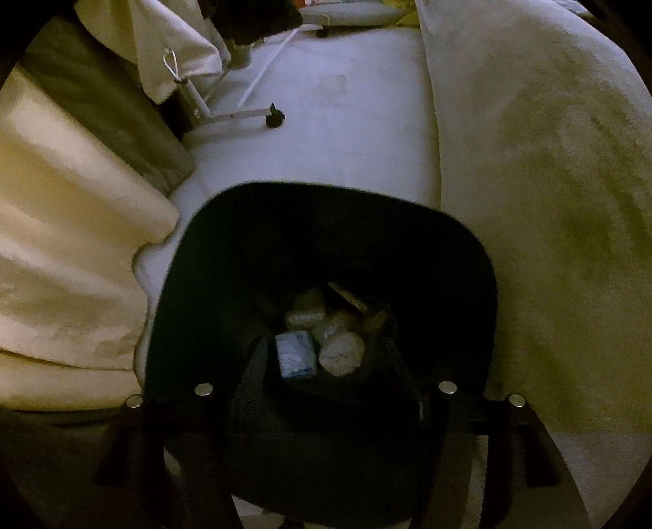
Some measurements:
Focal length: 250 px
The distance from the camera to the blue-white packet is 37.1 cm.
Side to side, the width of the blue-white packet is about 6.0 cm.
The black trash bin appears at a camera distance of 13.8 cm.
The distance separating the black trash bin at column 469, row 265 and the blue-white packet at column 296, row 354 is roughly 29.8 cm.
